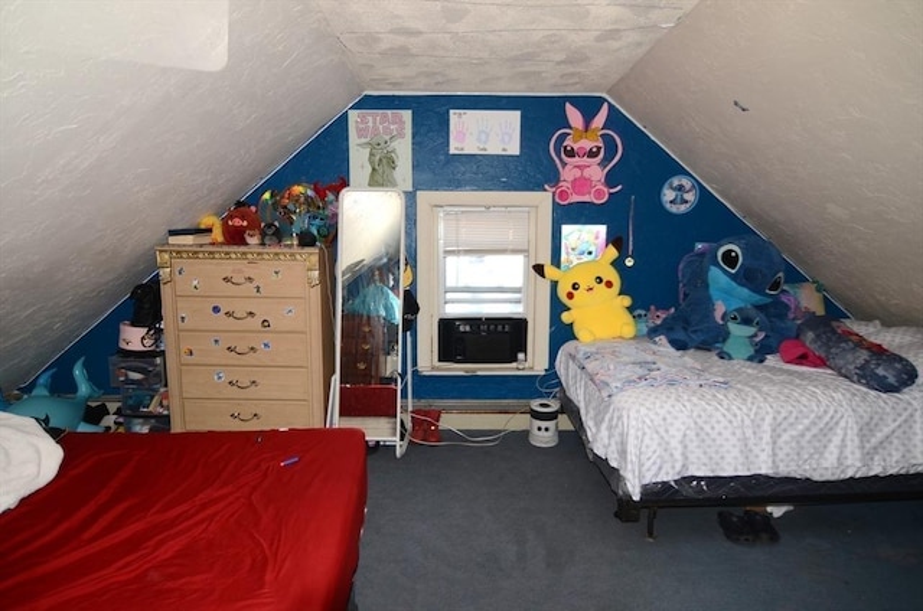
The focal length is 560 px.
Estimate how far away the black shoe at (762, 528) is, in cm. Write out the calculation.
Opposite edges: (744, 510), (779, 540)
True span across the line of sight: about 20.8 cm
Span in pixels = sqrt((779 - 744)^2 + (540 - 510)^2) = 46 px
Distance from the camera = focal length * true span / span in pixels = 560 * 20.8 / 46 = 253.2 cm
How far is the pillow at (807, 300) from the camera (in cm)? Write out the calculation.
Opposite edges: (784, 285), (825, 314)
True span across the line of sight: about 31.3 cm
Span in pixels = sqrt((825 - 784)^2 + (314 - 285)^2) = 50 px
Distance from the camera = focal length * true span / span in pixels = 560 * 31.3 / 50 = 350.6 cm
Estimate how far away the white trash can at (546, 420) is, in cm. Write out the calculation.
Opposite edges: (545, 398), (543, 448)
True span across the line of sight: about 30.9 cm
Span in pixels = sqrt((545 - 543)^2 + (448 - 398)^2) = 50 px
Distance from the camera = focal length * true span / span in pixels = 560 * 30.9 / 50 = 346.1 cm
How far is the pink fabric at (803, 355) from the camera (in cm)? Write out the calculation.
Opposite edges: (778, 354), (825, 361)
True span across the line of sight: about 24.9 cm
Span in pixels = sqrt((825 - 778)^2 + (361 - 354)^2) = 48 px
Distance from the camera = focal length * true span / span in pixels = 560 * 24.9 / 48 = 290.5 cm
